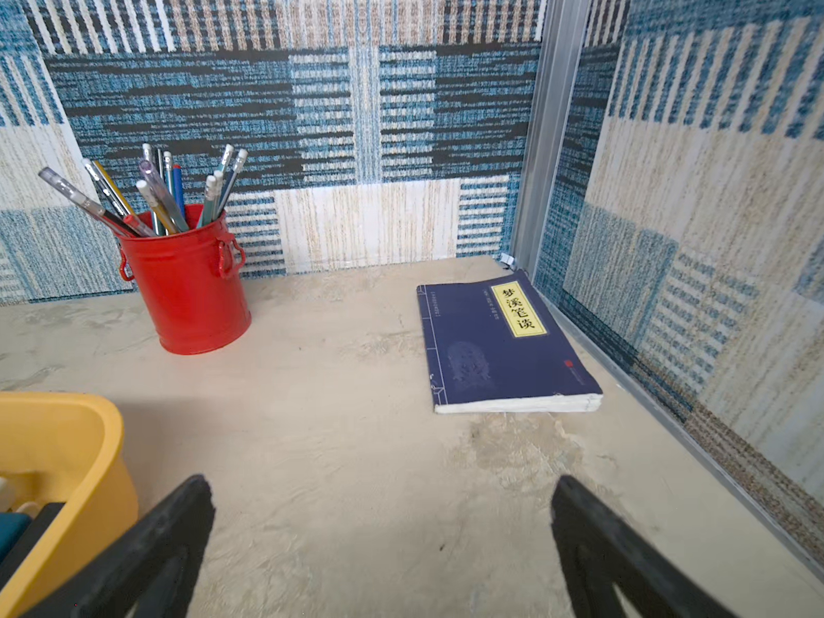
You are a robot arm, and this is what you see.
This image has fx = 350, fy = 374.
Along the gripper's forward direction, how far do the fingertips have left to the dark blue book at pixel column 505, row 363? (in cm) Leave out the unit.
19.1
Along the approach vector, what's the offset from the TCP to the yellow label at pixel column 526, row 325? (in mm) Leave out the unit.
242
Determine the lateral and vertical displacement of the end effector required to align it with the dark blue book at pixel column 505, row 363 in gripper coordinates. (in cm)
right by 10.7 / down by 9.1
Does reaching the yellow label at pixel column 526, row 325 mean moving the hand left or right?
right
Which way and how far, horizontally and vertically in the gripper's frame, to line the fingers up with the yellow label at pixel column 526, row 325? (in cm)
right by 14.2 / down by 8.3
